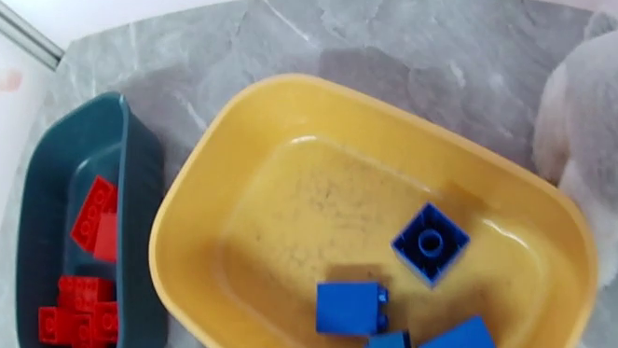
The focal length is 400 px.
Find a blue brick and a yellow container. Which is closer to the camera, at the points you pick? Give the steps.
Blue brick: at (429, 244), depth ≈ 20.8 cm
Yellow container: at (295, 193), depth ≈ 28.0 cm
Comparison: 20.8 < 28.0
Answer: blue brick
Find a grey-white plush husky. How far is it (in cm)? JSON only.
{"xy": [608, 118], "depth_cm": 13.3}
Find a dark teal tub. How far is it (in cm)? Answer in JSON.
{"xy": [101, 140], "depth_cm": 34.6}
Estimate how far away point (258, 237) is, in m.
0.279
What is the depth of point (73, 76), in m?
0.450
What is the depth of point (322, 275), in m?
0.256
